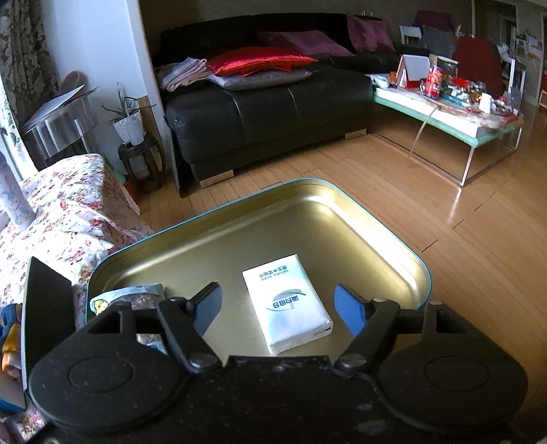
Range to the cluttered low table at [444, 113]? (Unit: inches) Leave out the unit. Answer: 32
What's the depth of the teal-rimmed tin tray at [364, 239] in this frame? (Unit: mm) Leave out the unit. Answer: 262
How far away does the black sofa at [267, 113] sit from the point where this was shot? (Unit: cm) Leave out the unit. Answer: 94
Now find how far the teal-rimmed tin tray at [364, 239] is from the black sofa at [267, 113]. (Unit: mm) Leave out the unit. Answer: 828
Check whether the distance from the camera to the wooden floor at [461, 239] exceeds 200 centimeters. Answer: no
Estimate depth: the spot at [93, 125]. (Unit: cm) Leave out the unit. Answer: 74
